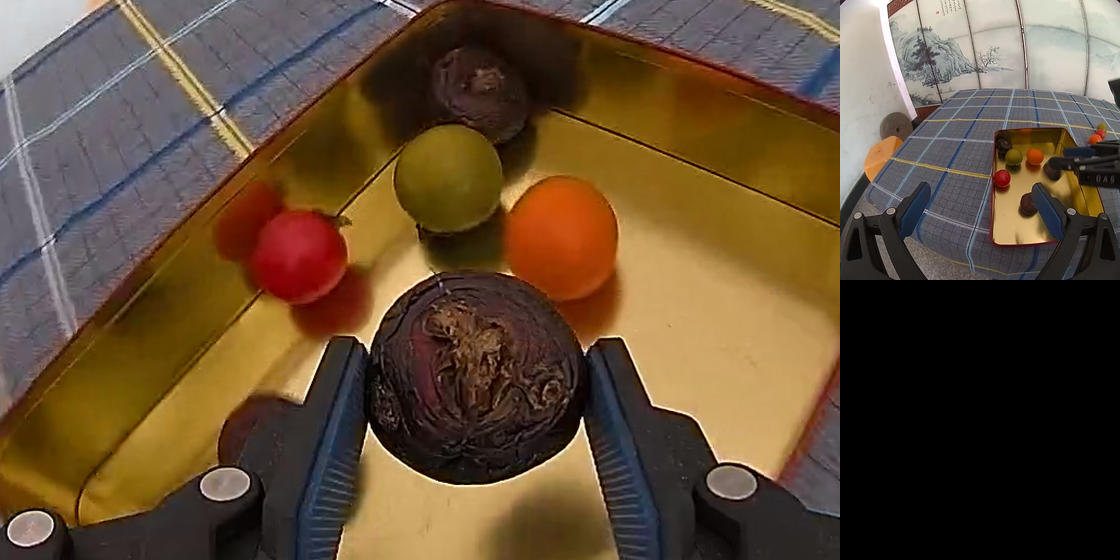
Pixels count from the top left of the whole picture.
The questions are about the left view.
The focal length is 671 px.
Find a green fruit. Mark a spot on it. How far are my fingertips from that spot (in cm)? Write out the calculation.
Where the fingertips would meet: pixel (479, 369), depth: about 12.9 cm
Green fruit: pixel (448, 177), depth: about 21.2 cm
Forward = object depth - fingertip depth = 21.2 - 12.9 = 8.3 cm
Right of the fingertips: about -0.9 cm
Down from the fingertips: about -3.9 cm
Straight-line distance = sqrt(forward^2 + right^2 + down^2) = sqrt(8.3^2 + (-0.9)^2 + (-3.9)^2) = 9.2 cm
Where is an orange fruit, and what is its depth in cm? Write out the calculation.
Location: (562, 237)
Edge pixels: (516, 201), (616, 274)
Size in the image = sqrt((616 - 516)^2 + (274 - 201)^2) = 124 px
Real size: about 3.7 cm
Distance = focal length * real size / size in the image = 671 * 3.7 / 124 = 20.0 cm
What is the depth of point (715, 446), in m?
0.166
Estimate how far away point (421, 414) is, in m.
0.102
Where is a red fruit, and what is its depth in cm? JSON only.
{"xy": [301, 257], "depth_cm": 20.8}
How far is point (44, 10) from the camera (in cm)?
134.6
